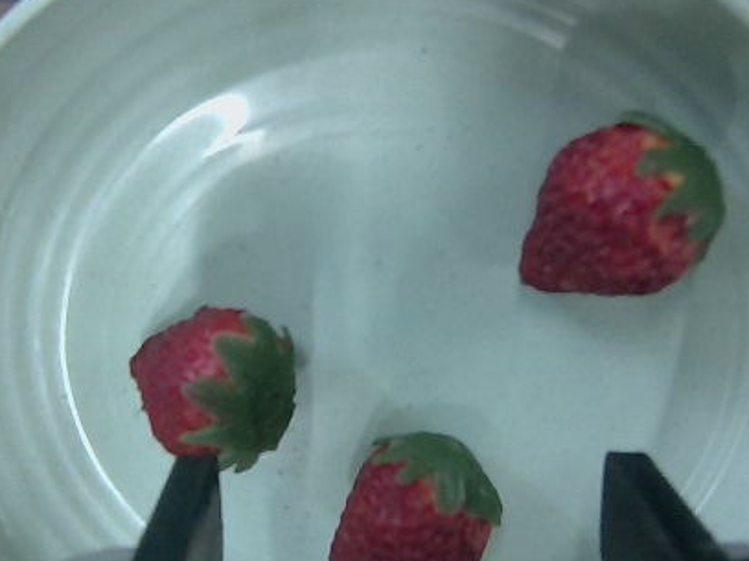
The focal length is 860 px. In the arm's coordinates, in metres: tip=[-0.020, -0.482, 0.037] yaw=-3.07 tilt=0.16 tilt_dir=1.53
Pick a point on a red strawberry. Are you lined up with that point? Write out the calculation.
Red strawberry: at (422, 508)
Spot straight below the gripper: (407, 408)
Offset right in the image ≈ 0.002 m
Offset up in the image ≈ -0.012 m
Image right, in the arm's axes = (cos(yaw), sin(yaw)) = (cos(-3.07), sin(-3.07)) = (-0.997, -0.072)
Image up, in the arm's axes = (-sin(yaw), cos(yaw)) = (0.072, -0.997)
Move = offset right × image right + offset up × image up = 0.002 × (-0.997, -0.072) + (-0.012) × (0.072, -0.997) = (-0.003, 0.012) m
New position = tip + move = (-0.020, -0.482) + (-0.003, 0.012) = (-0.023, -0.470) m
Distance to move = √((-0.003)² + 0.012²) = 0.012 m
Lined up (within 0.02 m)? 0.012 < 0.02, so yes
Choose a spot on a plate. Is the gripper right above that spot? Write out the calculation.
Plate: at (291, 103)
Spot straight below the gripper: (407, 408)
Offset right in the image ≈ -0.022 m
Offset up in the image ≈ 0.067 m
Image right, in the arm's axes = (cos(yaw), sin(yaw)) = (cos(-3.07), sin(-3.07)) = (-0.997, -0.072)
Image up, in the arm's axes = (-sin(yaw), cos(yaw)) = (0.072, -0.997)
Move = offset right × image right + offset up × image up = -0.022 × (-0.997, -0.072) + 0.067 × (0.072, -0.997) = (0.027, -0.065) m
New position = tip + move = (-0.020, -0.482) + (0.027, -0.065) = (0.007, -0.547) m
Distance to move = √(0.027² + (-0.065)²) = 0.070 m
Lined up (within 0.02 m)? 0.070 ≥ 0.02, so no
